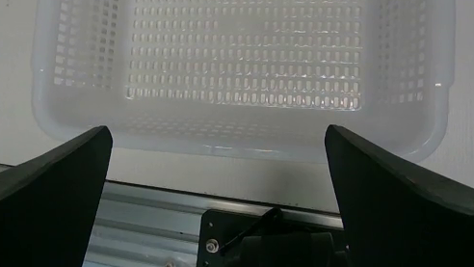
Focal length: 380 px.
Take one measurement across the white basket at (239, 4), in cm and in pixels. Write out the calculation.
Physical size: about 35.3 cm
Opposite edges: (39, 7), (454, 7)
Size in the image = 454 - 39 = 415 px
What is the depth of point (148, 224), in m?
0.41
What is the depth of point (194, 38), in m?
0.42
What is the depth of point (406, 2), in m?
0.32
